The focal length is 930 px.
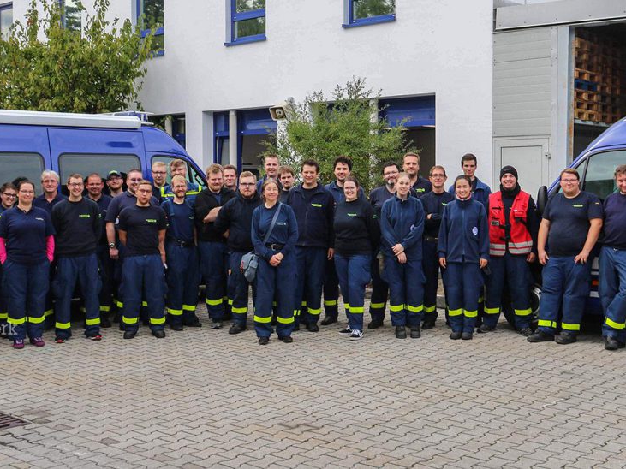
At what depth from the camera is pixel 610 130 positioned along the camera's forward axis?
30.7ft

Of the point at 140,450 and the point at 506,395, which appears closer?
the point at 140,450

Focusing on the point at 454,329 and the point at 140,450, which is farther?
the point at 454,329

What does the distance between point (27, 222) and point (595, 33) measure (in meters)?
8.76

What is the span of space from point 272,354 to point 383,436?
304cm

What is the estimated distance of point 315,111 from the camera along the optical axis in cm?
1478

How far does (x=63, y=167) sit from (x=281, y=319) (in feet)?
10.6

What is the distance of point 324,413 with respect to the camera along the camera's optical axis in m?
6.48

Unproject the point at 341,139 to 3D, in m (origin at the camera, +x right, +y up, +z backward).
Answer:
(0.43, 1.44, -14.03)

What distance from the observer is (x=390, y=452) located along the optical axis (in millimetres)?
5534

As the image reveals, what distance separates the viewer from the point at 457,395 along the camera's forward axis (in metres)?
6.98

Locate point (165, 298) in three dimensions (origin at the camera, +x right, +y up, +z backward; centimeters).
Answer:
(-165, -72, -1042)

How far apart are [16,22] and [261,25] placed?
200 inches

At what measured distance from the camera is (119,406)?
6781 mm

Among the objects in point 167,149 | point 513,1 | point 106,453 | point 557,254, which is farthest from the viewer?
point 513,1

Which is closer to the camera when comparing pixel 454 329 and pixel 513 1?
pixel 454 329

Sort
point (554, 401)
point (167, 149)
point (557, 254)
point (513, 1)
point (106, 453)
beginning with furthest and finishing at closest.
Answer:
point (513, 1) → point (167, 149) → point (557, 254) → point (554, 401) → point (106, 453)

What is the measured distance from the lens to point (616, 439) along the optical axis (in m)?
5.75

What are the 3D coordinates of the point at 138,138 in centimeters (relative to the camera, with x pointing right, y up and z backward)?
(-217, 120, -1153)

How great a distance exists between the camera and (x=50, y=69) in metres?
17.7

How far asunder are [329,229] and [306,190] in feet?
1.62

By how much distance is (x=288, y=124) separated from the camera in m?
14.7

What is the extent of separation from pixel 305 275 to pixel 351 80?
6.76 metres
